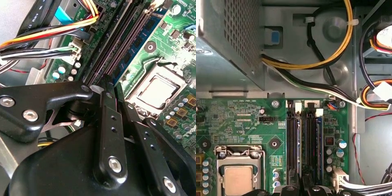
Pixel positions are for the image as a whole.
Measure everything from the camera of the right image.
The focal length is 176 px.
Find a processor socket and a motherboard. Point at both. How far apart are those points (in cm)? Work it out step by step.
Processor socket: at (239, 178), depth ≈ 18.3 cm
Motherboard: at (237, 119), depth ≈ 18.9 cm
Gap across the image ≈ 6.2 cm
Depth gap = 18.9 - 18.3 = 0.6 cm
Total distance = sqrt(gap across the image^2 + depth gap^2) = sqrt(6.2^2 + 0.6^2) = 6.2 cm
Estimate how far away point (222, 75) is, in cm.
10.6
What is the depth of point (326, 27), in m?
0.202
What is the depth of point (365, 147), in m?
0.206
